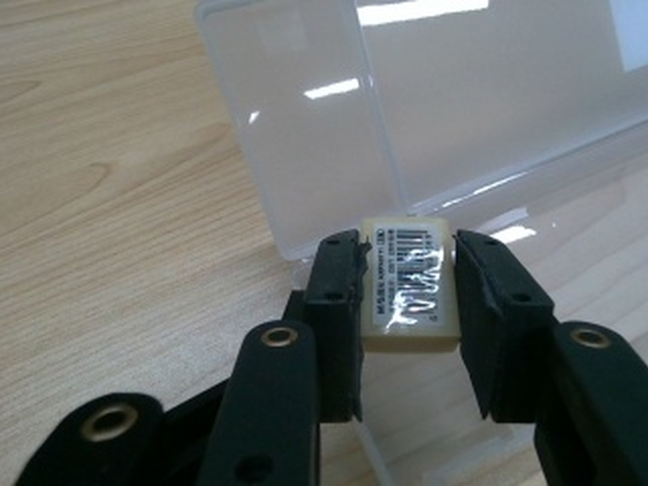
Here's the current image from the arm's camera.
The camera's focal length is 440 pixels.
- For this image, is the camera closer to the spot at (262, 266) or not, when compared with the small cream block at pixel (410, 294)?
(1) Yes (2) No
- 2
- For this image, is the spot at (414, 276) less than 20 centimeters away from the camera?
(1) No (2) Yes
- 2
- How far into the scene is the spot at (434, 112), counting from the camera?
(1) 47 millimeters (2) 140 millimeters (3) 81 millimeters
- 2
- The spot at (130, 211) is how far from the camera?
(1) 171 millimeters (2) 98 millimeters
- 1
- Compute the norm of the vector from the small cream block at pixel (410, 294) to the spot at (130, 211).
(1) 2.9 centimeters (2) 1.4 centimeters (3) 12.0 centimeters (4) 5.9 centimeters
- 3
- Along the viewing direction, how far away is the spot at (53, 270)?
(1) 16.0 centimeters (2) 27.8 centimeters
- 1
